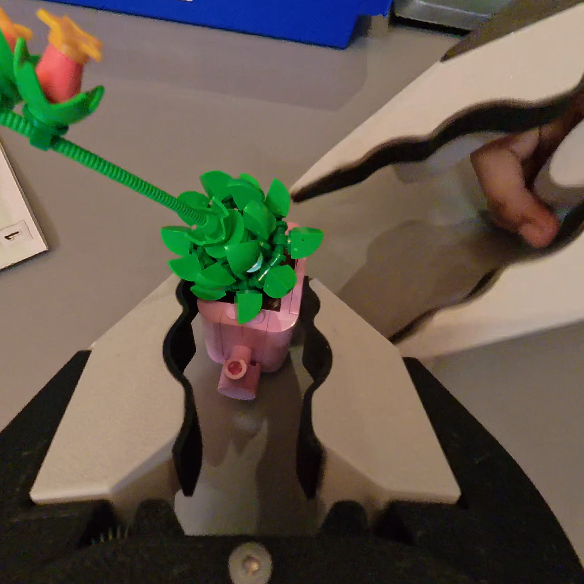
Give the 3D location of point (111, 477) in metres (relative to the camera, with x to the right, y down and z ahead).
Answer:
(-0.032, 0.032, 0.060)

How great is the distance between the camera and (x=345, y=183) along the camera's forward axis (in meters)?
0.142

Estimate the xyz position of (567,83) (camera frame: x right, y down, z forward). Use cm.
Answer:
(8.1, -6.2, 12.5)

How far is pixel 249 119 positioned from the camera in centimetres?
24.2

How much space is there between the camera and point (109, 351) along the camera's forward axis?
89 millimetres

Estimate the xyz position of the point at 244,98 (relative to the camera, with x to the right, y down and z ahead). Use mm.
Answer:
(-33, -126, 250)

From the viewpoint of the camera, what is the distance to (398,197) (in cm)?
23.2

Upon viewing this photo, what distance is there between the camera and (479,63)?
13.0cm

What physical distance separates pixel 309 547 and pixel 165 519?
0.023 meters

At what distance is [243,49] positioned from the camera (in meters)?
0.271

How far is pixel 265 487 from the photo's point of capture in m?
0.149

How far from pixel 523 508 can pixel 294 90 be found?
26.3 centimetres

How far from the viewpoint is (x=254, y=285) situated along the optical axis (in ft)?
0.375

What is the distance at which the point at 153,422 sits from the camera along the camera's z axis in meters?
0.071

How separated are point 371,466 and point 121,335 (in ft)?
0.224

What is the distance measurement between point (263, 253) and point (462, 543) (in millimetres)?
80
